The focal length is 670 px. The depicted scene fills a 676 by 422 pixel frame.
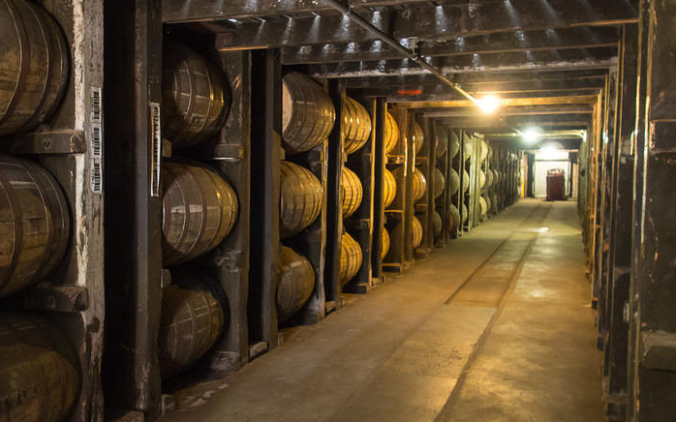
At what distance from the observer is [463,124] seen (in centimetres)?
1510

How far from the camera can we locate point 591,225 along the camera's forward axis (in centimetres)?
1217

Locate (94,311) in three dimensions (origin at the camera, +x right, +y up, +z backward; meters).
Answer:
(-1.49, -0.61, -3.97)

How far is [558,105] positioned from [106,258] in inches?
372

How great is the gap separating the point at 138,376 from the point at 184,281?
3.89 feet

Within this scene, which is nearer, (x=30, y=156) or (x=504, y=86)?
(x=30, y=156)

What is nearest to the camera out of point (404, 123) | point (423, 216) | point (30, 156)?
point (30, 156)

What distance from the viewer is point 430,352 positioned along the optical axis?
654 cm

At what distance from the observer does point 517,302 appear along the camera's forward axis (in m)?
9.07

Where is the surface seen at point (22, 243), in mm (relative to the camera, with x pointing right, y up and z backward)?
(-1645, -171, -3356)

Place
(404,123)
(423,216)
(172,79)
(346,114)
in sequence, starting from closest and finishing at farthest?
(172,79) → (346,114) → (404,123) → (423,216)

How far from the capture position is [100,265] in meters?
4.01

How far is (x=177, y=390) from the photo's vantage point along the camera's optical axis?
5335 mm

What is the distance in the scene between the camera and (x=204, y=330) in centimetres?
528

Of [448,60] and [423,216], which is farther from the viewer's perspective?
[423,216]

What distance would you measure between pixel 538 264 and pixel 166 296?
899 centimetres

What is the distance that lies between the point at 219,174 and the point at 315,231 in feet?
8.00

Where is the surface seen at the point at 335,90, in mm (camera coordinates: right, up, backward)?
(-35, 1496, -8277)

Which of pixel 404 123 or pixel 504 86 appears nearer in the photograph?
pixel 504 86

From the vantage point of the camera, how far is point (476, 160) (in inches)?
769

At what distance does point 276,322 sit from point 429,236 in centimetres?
744

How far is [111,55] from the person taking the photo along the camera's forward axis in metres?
4.44

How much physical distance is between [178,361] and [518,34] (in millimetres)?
4018
